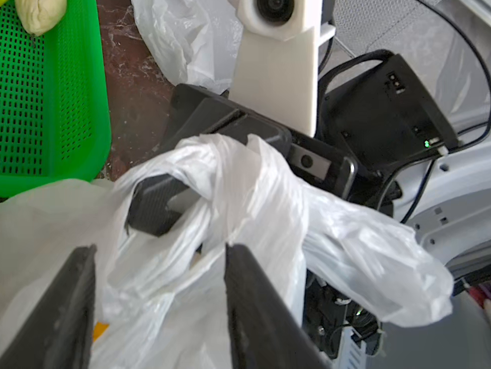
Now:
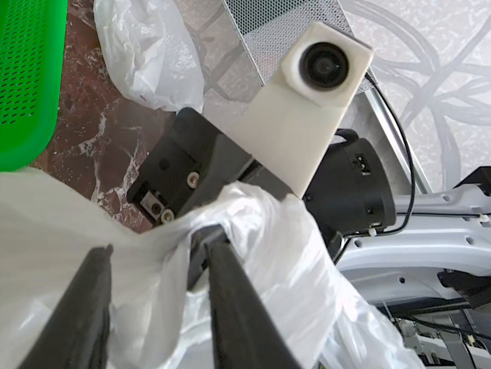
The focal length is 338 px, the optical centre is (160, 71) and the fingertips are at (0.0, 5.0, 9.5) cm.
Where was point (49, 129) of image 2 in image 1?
[105, 143]
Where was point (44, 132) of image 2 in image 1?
[101, 147]
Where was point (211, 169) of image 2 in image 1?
[181, 131]
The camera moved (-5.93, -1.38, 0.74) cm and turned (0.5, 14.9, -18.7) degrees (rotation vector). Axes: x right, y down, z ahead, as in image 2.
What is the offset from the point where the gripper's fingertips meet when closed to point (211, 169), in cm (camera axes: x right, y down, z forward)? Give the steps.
In image 1: (181, 131)
Lens distortion: small
With the camera's turn undone = (181, 131) rotated by (-0.5, -14.9, 18.7) degrees = (72, 125)
Parallax in x = 72 − 211 = -139 px
Pixels from centre = 72 − 160 = -88 px
Depth = (focal length × move right − pixels from centre × move ahead) / parallax = (338 × (-5.93) − (-88) × 0.74) / (-139) = (-2004.34 − (-65.12)) / (-139) = -1939.22 / (-139) = 14.0 cm
Right of the camera ≈ 2.1 cm
Down from the camera ≈ 3.8 cm
From the fingertips = (right, down, depth) − fingertips = (2.1, 3.8, 14.0) − (0.0, 5.0, 9.5) = (2.1, -1.2, 4.5) cm
Between the fingers? no
